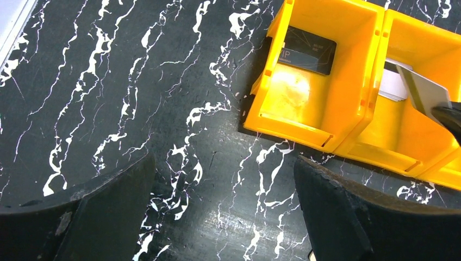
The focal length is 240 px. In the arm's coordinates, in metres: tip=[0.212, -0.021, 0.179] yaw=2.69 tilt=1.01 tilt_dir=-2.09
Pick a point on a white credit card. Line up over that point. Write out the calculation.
White credit card: pixel (429, 96)
Where the gripper would land: (209, 162)
Gap right in the image ≈ 0.205 m
Gap up in the image ≈ 0.063 m
Image right, in the arm's axes = (cos(yaw), sin(yaw)) = (cos(2.69), sin(2.69)) = (-0.900, 0.436)
Image up, in the arm's axes = (-sin(yaw), cos(yaw)) = (-0.436, -0.900)
Move = gap right × image right + gap up × image up = 0.205 × (-0.900, 0.436) + 0.063 × (-0.436, -0.900) = (-0.212, 0.033) m
Target = tip + move = (0.212, -0.021) + (-0.212, 0.033) = (0.000, 0.012) m
Distance to move = √((-0.212)² + 0.033²) = 0.215 m
Lined up to begin with (within 0.02 m)? 0.215 ≥ 0.02, so no
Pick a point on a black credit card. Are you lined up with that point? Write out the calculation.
Black credit card: pixel (307, 50)
Where the gripper would land: (209, 162)
Gap right in the image ≈ 0.138 m
Gap up in the image ≈ 0.159 m
Image right, in the arm's axes = (cos(yaw), sin(yaw)) = (cos(2.69), sin(2.69)) = (-0.900, 0.436)
Image up, in the arm's axes = (-sin(yaw), cos(yaw)) = (-0.436, -0.900)
Move = gap right × image right + gap up × image up = 0.138 × (-0.900, 0.436) + 0.159 × (-0.436, -0.900) = (-0.194, -0.083) m
Target = tip + move = (0.212, -0.021) + (-0.194, -0.083) = (0.018, -0.104) m
Distance to move = √((-0.194)² + (-0.083)²) = 0.211 m
Lined up (within 0.02 m)? 0.211 ≥ 0.02, so no
